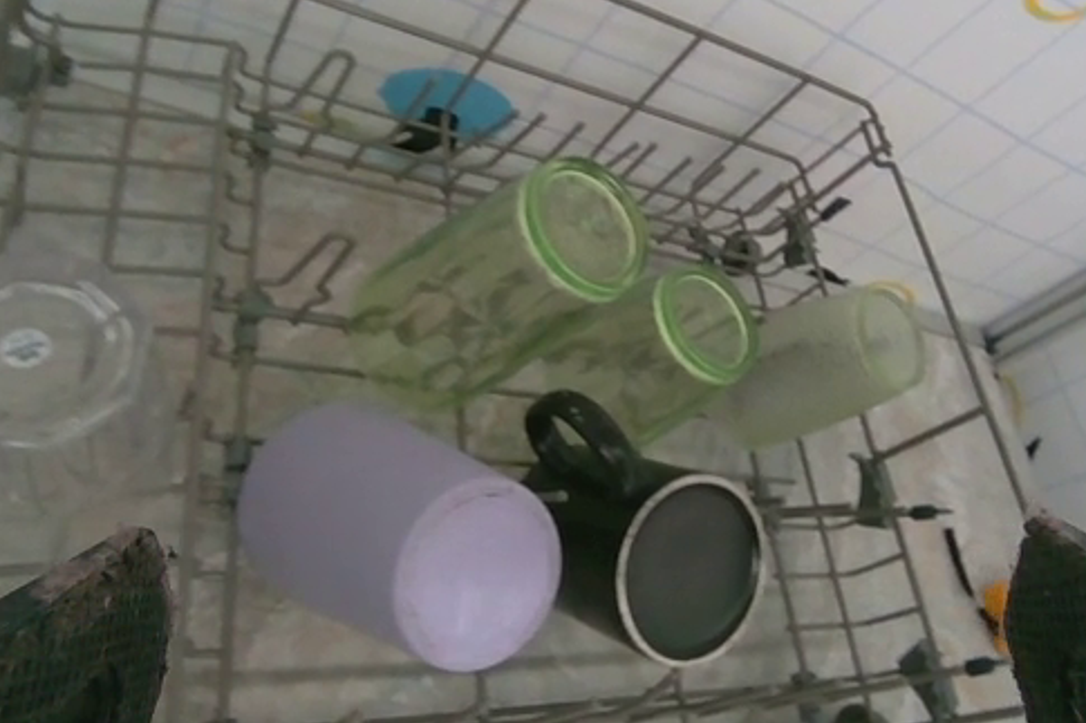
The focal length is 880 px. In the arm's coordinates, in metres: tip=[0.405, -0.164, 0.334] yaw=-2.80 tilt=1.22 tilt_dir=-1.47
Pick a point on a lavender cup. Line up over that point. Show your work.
Lavender cup: at (392, 538)
Going straight down, the gripper lands: below the image
Offset right in the image ~ 0.039 m
Offset up in the image ~ 0.068 m
Image right, in the arm's axes = (cos(yaw), sin(yaw)) = (cos(-2.80), sin(-2.80)) = (-0.942, -0.335)
Image up, in the arm's axes = (-sin(yaw), cos(yaw)) = (0.335, -0.942)
Move = offset right * image right + offset up * image up = 0.039 * (-0.942, -0.335) + 0.068 * (0.335, -0.942) = (-0.014, -0.077) m
Target = tip + move = (0.405, -0.164) + (-0.014, -0.077) = (0.391, -0.241) m
Length of the move = sqrt((-0.014)**2 + (-0.077)**2) = 0.078 m
Lined up already (within 0.02 m)? 0.078 >= 0.02, so no
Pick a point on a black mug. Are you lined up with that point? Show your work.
Black mug: at (650, 562)
Going straight down, the gripper lands: below the image
Offset right in the image ~ 0.159 m
Offset up in the image ~ 0.092 m
Image right, in the arm's axes = (cos(yaw), sin(yaw)) = (cos(-2.80), sin(-2.80)) = (-0.942, -0.335)
Image up, in the arm's axes = (-sin(yaw), cos(yaw)) = (0.335, -0.942)
Move = offset right * image right + offset up * image up = 0.159 * (-0.942, -0.335) + 0.092 * (0.335, -0.942) = (-0.119, -0.140) m
Target = tip + move = (0.405, -0.164) + (-0.119, -0.140) = (0.286, -0.304) m
Length of the move = sqrt((-0.119)**2 + (-0.140)**2) = 0.184 m
Lined up (within 0.02 m)? 0.184 >= 0.02, so no
